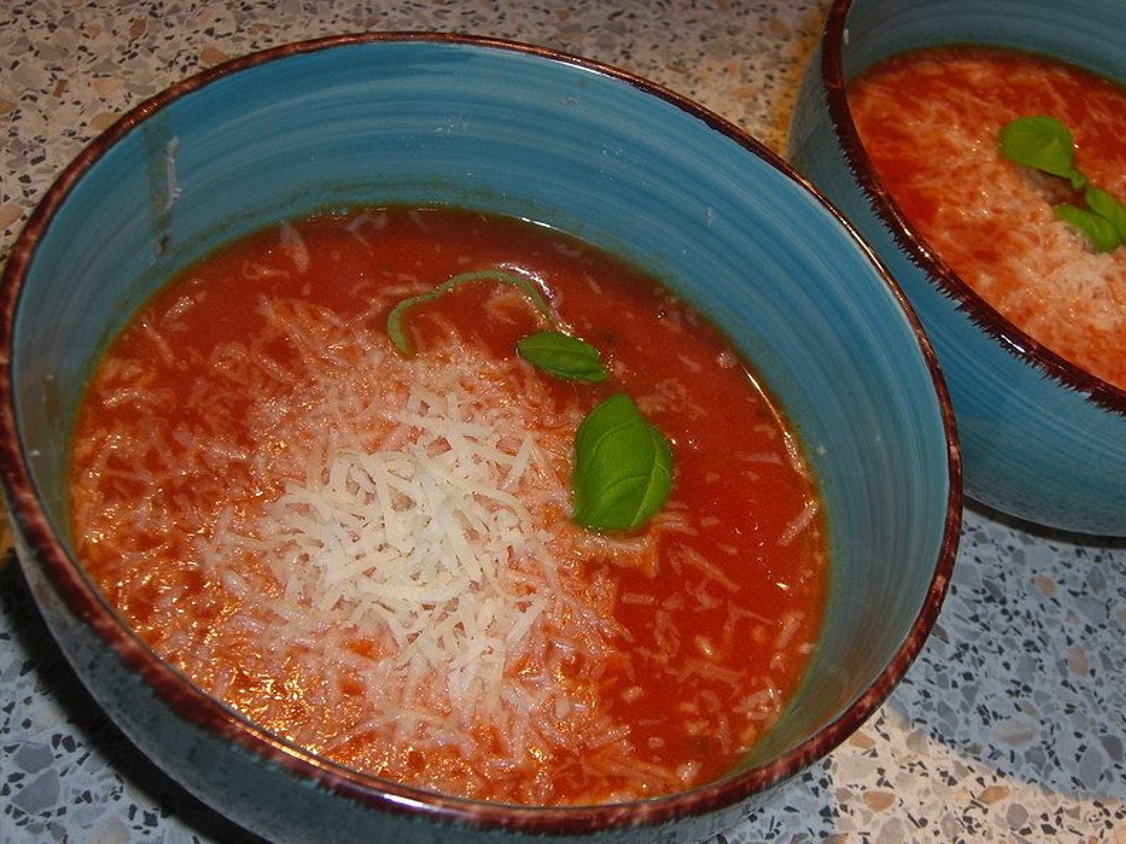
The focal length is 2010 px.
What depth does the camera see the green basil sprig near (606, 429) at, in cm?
28.9 cm from the camera.
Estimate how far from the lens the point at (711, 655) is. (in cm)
Depth: 28.3 cm.
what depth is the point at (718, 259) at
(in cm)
31.5 cm, roughly.
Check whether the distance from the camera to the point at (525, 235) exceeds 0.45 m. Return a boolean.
False
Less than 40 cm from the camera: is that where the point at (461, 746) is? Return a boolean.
True
